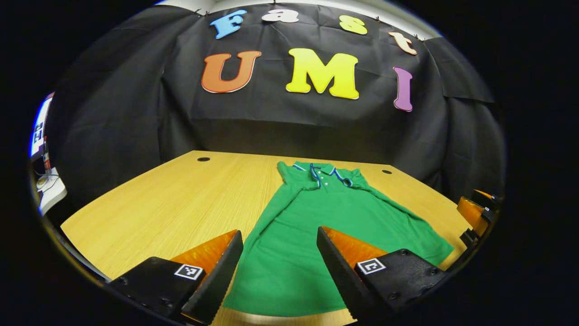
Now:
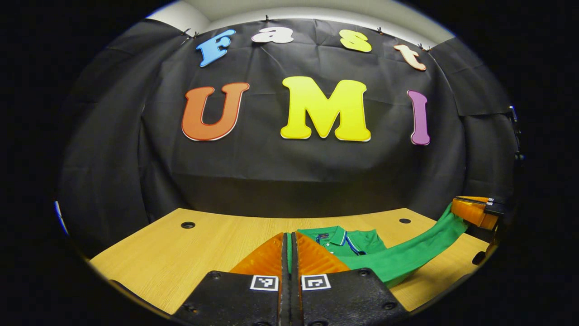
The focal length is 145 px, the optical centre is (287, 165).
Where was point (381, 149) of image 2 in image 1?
[367, 107]
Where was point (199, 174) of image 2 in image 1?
[216, 120]
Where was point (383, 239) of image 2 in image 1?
[365, 176]
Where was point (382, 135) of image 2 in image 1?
[369, 96]
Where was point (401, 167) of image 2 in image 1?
[385, 126]
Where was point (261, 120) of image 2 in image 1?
[271, 77]
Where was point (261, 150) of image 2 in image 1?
[270, 99]
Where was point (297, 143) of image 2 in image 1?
[298, 96]
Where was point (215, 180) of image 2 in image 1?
[230, 123]
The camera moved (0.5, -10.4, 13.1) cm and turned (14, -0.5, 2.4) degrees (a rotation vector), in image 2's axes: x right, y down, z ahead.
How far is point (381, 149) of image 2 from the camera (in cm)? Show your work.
In image 1: (367, 107)
Lens distortion: too large to triangulate
Estimated depth ≈ 45.3 cm
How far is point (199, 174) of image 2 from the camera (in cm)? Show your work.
In image 1: (216, 120)
Lens distortion: too large to triangulate
Estimated depth ≈ 42.9 cm
